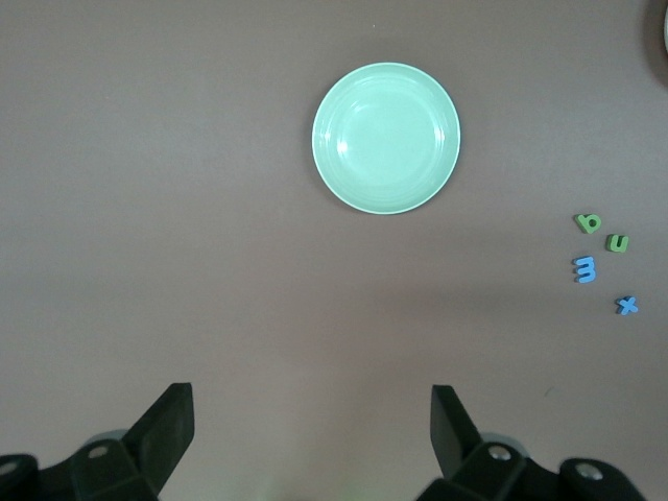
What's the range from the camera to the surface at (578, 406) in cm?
63.2 cm

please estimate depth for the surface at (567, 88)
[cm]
55.1 cm

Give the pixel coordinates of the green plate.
(386, 138)

